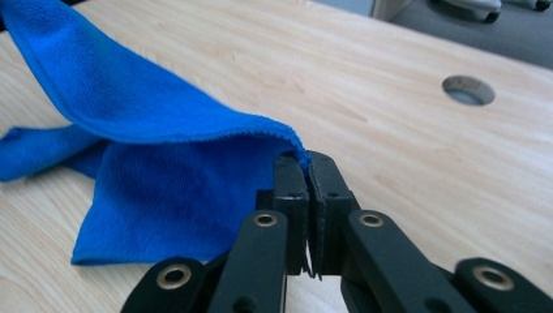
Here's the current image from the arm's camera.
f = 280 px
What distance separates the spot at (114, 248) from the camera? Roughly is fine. 183 mm.
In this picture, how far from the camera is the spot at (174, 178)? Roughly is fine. 203 mm.
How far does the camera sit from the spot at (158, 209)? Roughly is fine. 199 mm.
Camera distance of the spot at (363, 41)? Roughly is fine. 355 mm.
